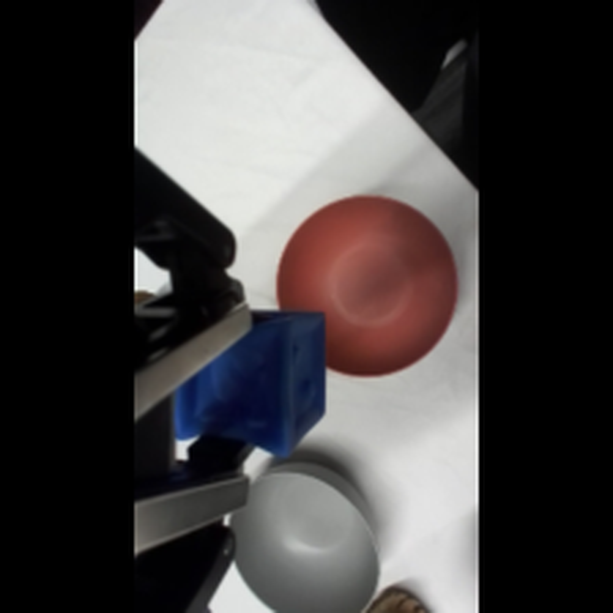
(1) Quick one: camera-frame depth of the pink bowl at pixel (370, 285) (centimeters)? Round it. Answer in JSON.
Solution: {"result_cm": 37}
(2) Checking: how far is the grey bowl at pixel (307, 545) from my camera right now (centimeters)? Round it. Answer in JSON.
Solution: {"result_cm": 41}
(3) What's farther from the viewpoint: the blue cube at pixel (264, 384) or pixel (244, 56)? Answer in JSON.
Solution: {"result": "pixel (244, 56)"}
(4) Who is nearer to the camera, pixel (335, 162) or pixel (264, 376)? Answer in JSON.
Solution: {"result": "pixel (264, 376)"}
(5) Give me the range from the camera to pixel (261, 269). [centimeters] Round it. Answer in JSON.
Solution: {"result_cm": 41}
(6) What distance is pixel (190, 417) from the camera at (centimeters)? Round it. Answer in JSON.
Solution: {"result_cm": 13}
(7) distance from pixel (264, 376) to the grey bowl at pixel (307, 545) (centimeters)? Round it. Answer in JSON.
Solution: {"result_cm": 39}
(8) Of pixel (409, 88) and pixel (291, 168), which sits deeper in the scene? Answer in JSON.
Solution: {"result": "pixel (409, 88)"}
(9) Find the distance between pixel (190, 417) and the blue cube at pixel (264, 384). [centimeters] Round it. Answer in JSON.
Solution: {"result_cm": 3}
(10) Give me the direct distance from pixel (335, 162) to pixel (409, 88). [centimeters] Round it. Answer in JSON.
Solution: {"result_cm": 96}
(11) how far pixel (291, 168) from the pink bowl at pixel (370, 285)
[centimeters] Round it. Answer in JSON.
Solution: {"result_cm": 17}
